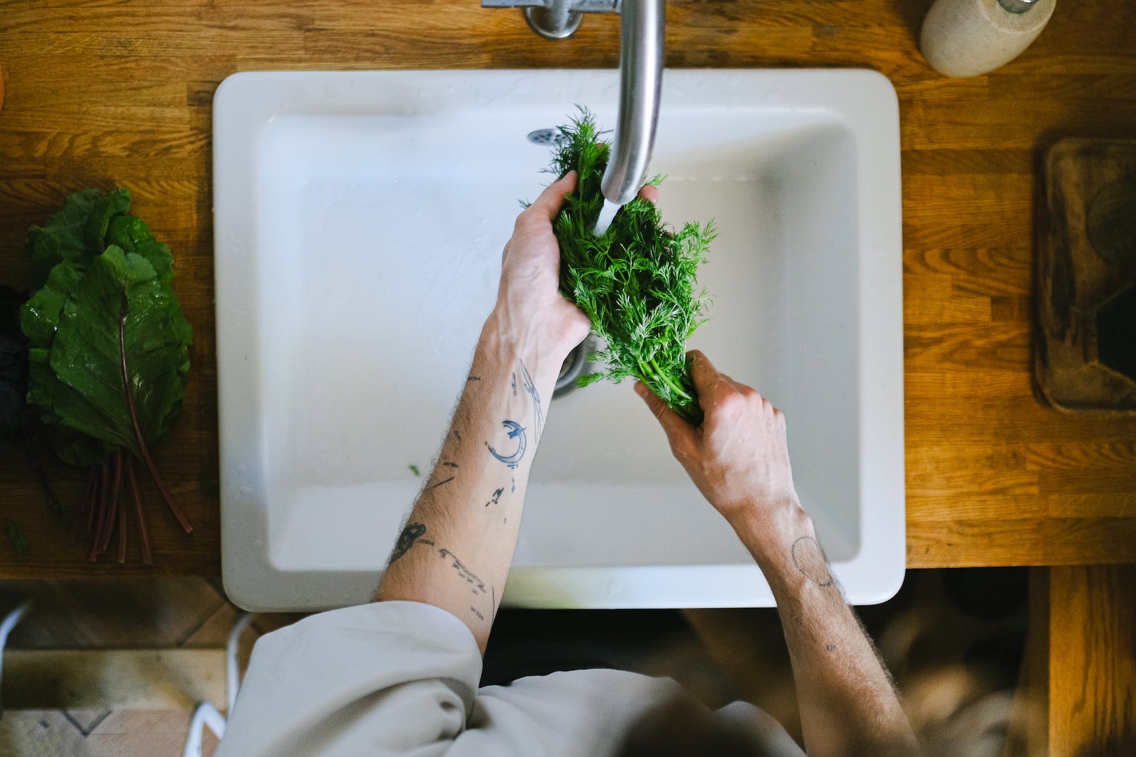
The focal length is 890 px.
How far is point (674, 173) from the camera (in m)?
0.853
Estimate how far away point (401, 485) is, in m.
0.843
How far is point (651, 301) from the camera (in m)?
0.694
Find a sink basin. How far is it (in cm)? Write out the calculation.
Pixel: (424, 275)
Opposite edges: (219, 326), (901, 321)
Span in the image = √((901 − 219)² + (326 − 321)²) = 682 px
Actual span ≈ 62.0 cm
Distance = focal length × actual span ÷ span in the image = 890 × 62.0 ÷ 682 = 80.9 cm
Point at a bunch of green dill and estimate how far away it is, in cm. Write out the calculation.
Pixel: (629, 277)
Opposite edges: (573, 122), (690, 421)
Span in the image = √((690 − 573)² + (421 − 122)²) = 321 px
Actual span ≈ 25.3 cm
Distance = focal length × actual span ÷ span in the image = 890 × 25.3 ÷ 321 = 70.1 cm
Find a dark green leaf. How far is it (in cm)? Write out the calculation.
Pixel: (104, 330)
Opposite edges: (95, 193), (112, 446)
Span in the image = √((112 − 95)² + (446 − 193)²) = 254 px
Actual span ≈ 20.4 cm
Distance = focal length × actual span ÷ span in the image = 890 × 20.4 ÷ 254 = 71.5 cm
